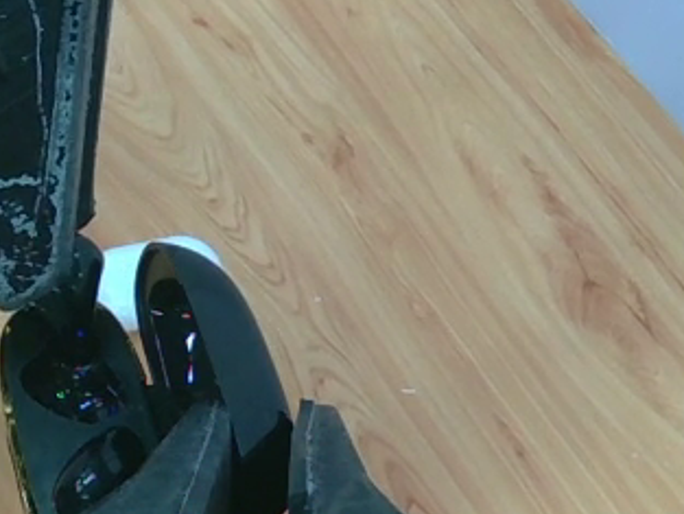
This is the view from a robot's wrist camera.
The estimated depth of pixel (595, 442) from the camera is 48.5 cm.
Along the camera's viewing axis, pixel (3, 57) is 11.4 cm out.
The distance from the camera to pixel (540, 311) is 52.0 cm.
Depth comparison of pixel (36, 486) and pixel (287, 112): the farther is pixel (287, 112).
In the comparison between pixel (654, 462) and pixel (501, 88), the closer to the camera is pixel (654, 462).
The distance from pixel (654, 462) to pixel (595, 442) is 3.4 cm.
